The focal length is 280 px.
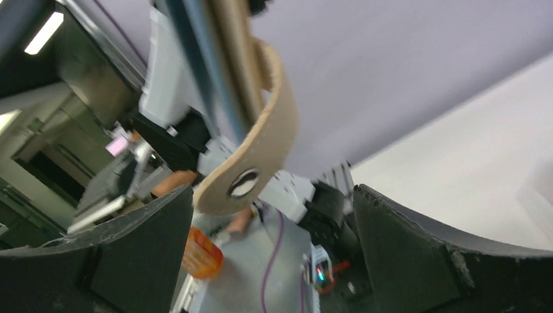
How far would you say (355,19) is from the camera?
2.061 ft

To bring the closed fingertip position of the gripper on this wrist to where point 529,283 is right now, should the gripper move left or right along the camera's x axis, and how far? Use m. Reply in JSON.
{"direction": "right", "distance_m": 0.046}

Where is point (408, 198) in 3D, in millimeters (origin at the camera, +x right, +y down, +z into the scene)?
(257, 79, 542)

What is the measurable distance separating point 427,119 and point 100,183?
85.4cm

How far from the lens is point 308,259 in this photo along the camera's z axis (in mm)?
588

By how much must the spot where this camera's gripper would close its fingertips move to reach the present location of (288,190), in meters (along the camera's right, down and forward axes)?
(0.024, 0.038, 0.314)

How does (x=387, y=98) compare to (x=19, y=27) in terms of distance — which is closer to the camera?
(x=387, y=98)

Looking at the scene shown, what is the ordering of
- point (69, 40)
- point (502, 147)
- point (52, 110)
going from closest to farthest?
point (502, 147)
point (69, 40)
point (52, 110)

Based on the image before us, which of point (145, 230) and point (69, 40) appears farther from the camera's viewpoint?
point (69, 40)

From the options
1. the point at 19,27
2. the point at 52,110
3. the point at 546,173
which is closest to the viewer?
the point at 546,173

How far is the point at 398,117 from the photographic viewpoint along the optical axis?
725 millimetres

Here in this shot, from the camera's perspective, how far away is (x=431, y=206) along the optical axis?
494 mm

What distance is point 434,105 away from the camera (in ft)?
2.301

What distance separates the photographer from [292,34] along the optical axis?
0.656 m

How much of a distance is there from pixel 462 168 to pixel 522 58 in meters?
0.347

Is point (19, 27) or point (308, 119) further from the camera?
point (19, 27)

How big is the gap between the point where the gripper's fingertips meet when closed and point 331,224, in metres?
0.333

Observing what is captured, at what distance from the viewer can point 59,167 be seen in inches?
177.57

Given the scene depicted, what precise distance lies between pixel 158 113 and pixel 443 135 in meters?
0.581

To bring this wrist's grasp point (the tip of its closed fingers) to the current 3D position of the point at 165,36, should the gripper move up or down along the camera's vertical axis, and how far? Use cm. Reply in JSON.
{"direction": "up", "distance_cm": 16.9}

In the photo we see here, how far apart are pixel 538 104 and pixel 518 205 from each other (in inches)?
9.56

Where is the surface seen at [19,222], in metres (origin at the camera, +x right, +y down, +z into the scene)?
(-3.935, 0.991, 4.300)

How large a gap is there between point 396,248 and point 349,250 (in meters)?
0.431

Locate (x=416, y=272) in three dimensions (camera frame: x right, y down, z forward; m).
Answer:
(0.042, 0.034, 0.083)

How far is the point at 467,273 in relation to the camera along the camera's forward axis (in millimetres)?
61

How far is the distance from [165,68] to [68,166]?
5.227 metres

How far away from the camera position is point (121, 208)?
574mm
